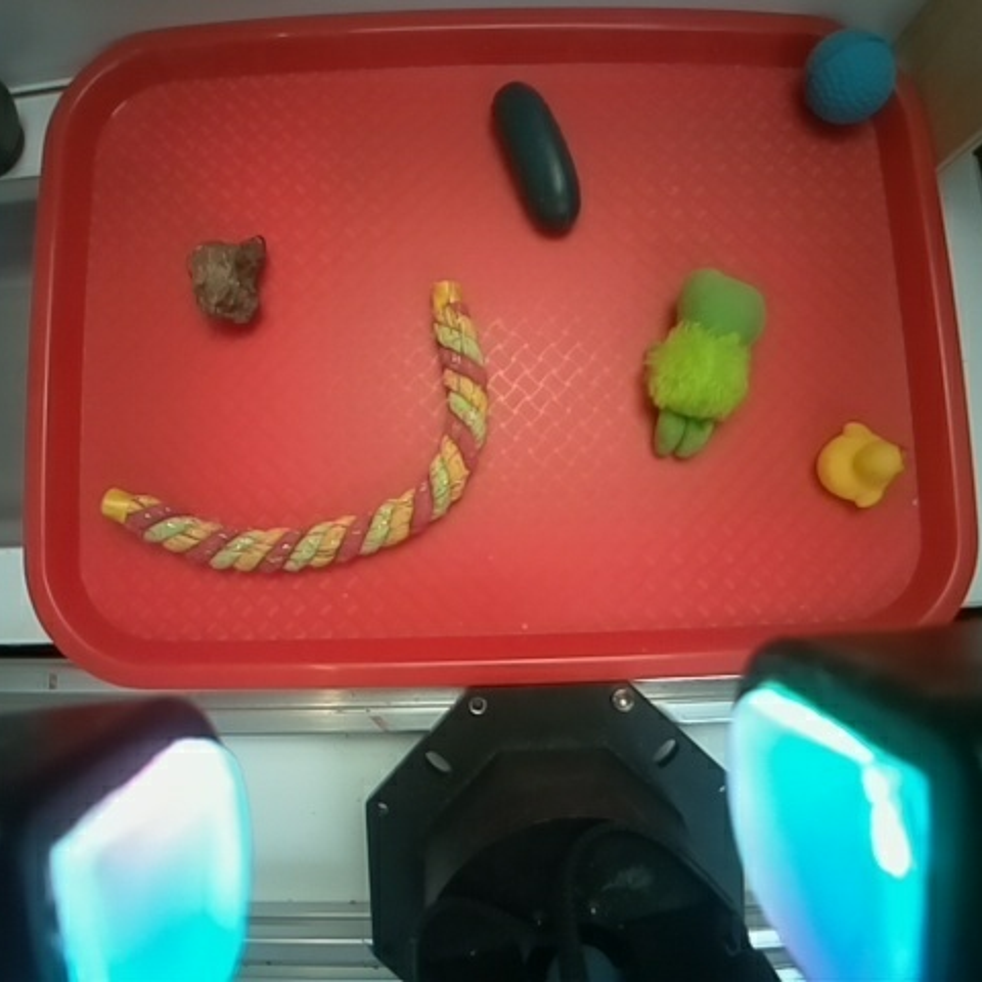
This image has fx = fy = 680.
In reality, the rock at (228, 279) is 1.1 inches wide.
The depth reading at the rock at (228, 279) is 10.9 inches.
